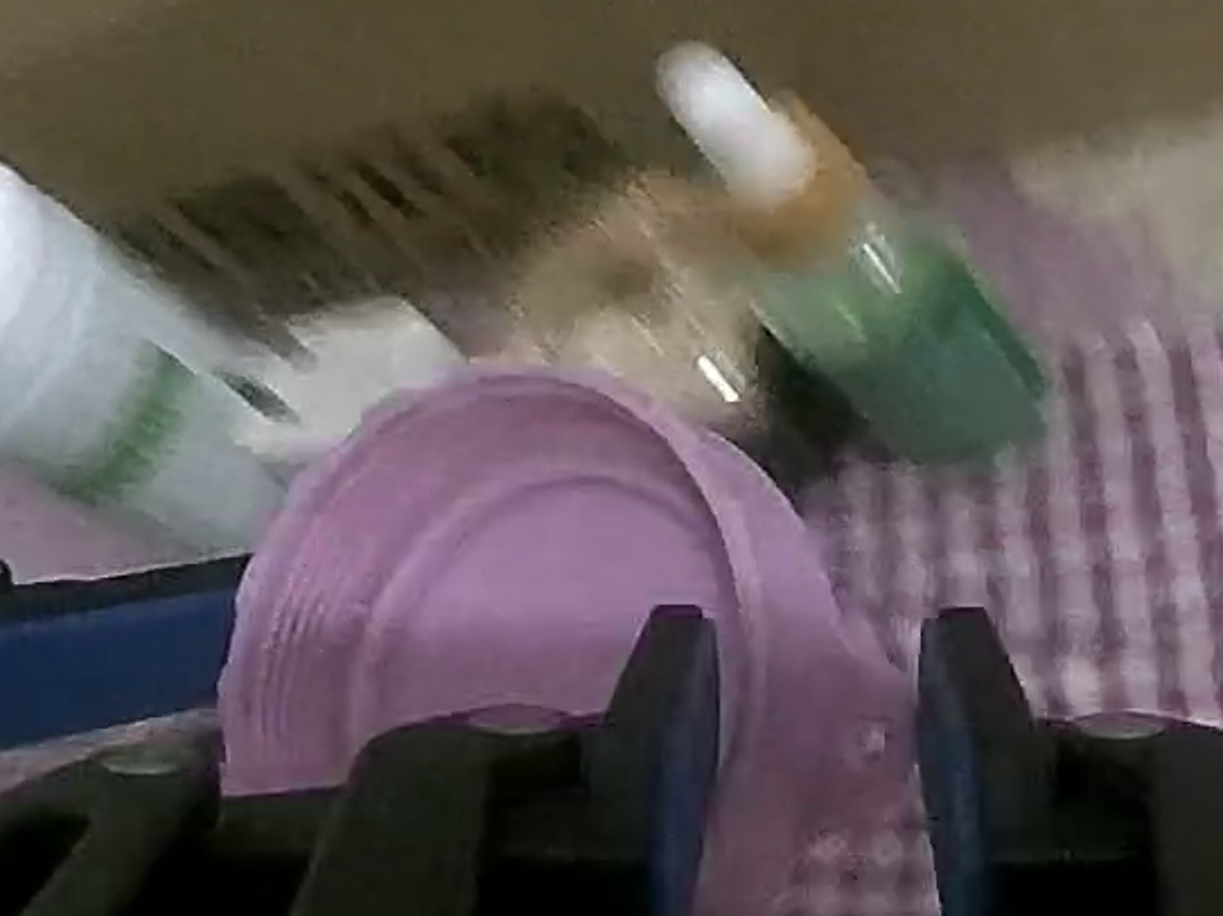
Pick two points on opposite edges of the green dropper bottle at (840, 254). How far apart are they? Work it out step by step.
Real size ~ 2.6 cm
Endpoints: (767, 325), (890, 206)
Size in pixels = sqrt((890 - 767)**2 + (325 - 206)**2) = 171 px
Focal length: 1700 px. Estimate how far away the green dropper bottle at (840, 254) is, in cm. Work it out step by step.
Distance from the camera = focal length * real size / size in pixels = 1700 * 2.6 / 171 = 25.8 cm
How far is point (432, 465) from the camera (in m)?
0.168
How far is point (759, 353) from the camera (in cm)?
27.1
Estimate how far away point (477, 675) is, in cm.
16.7
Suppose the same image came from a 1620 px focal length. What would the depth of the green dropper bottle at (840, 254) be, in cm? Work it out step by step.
Distance from the camera = focal length * real size / size in pixels = 1620 * 2.6 / 171 = 24.6 cm
